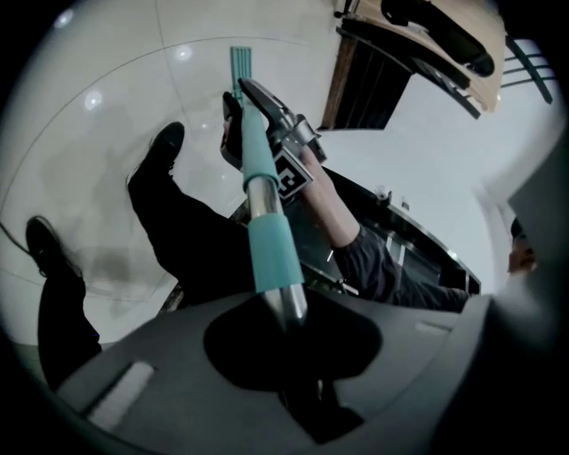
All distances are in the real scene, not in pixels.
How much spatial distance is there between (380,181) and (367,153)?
0.42 meters

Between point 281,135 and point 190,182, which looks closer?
point 281,135

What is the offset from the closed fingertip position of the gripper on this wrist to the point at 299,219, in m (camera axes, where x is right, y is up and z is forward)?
(0.099, 0.111, 0.941)

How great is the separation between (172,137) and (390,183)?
1613 mm

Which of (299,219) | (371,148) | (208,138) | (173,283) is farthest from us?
(371,148)

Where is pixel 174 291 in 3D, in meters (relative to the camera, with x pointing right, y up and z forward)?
(-0.714, -0.419, 0.669)

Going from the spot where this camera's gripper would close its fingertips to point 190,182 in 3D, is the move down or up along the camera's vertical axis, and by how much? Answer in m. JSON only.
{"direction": "up", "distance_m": 0.244}

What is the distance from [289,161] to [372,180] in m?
1.28

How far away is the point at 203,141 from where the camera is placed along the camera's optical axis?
43.5 centimetres

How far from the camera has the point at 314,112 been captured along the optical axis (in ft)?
3.57

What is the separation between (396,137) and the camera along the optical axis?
1.48m

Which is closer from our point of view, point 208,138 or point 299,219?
point 208,138

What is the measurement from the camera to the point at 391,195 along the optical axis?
0.90 m

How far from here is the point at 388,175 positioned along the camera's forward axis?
3.755 feet

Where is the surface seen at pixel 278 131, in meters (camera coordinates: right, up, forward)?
(-0.010, 0.134, 0.163)

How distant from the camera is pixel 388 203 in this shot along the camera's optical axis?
894 millimetres

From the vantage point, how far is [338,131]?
4.585ft

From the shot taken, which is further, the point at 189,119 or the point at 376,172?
the point at 376,172

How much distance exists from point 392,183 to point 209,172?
154.3 centimetres

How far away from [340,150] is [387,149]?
755 mm

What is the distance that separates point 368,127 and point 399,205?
1384mm

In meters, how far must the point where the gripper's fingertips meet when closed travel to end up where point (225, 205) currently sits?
0.76

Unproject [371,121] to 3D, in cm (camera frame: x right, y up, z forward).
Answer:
(123.6, 153.5, 144.3)

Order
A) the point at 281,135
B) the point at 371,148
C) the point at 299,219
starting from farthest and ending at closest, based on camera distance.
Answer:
the point at 371,148 > the point at 299,219 > the point at 281,135

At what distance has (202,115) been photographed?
14.22 inches

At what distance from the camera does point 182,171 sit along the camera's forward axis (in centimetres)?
43.3

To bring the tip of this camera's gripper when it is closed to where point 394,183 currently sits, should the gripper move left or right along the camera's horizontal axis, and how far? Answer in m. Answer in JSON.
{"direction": "right", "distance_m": 1.094}
